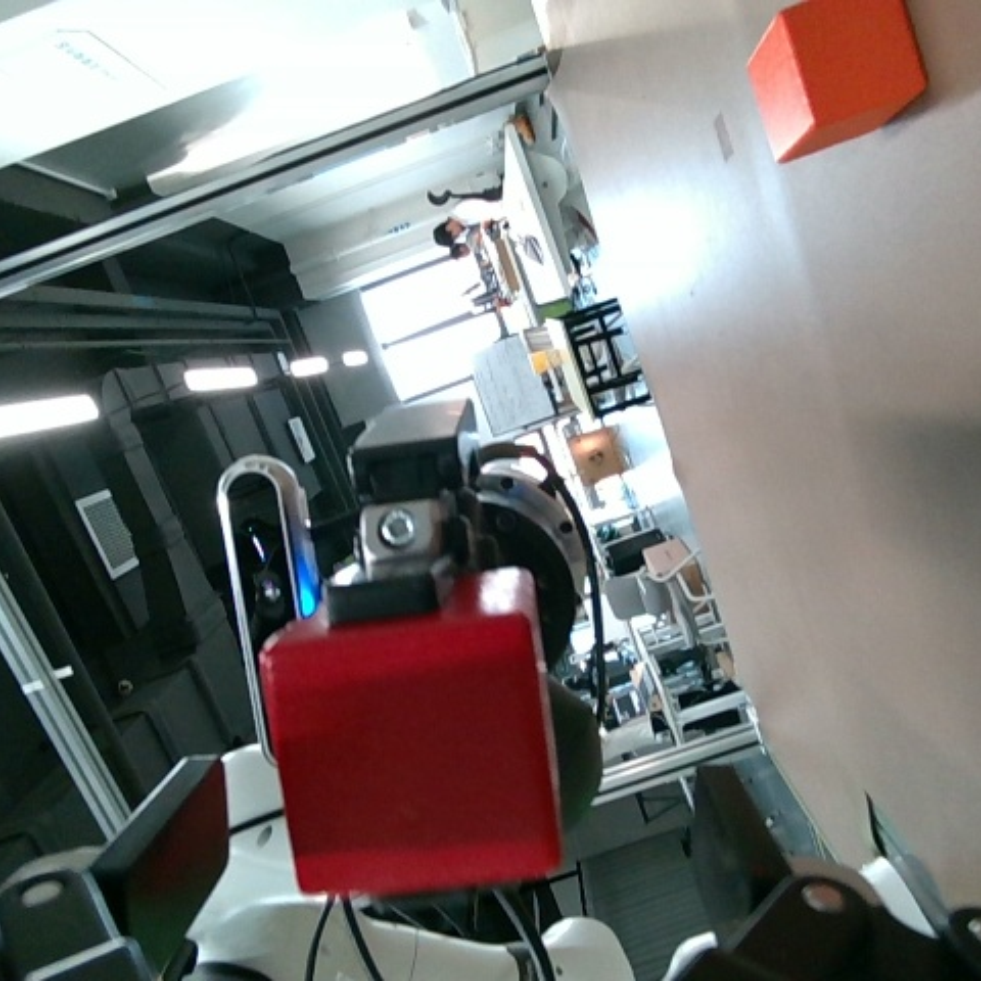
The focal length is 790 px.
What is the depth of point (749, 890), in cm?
11.4
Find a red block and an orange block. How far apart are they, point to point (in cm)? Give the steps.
Red block: at (407, 720), depth ≈ 21.4 cm
Orange block: at (834, 66), depth ≈ 31.4 cm
Difference across the image ≈ 28.1 cm
Depth difference = 31.4 - 21.4 = 10.0 cm
Distance = √(difference across the image² + depth difference²) = √(28.1² + 10.0²) = 29.8 cm
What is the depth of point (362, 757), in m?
0.22
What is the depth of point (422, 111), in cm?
115.4
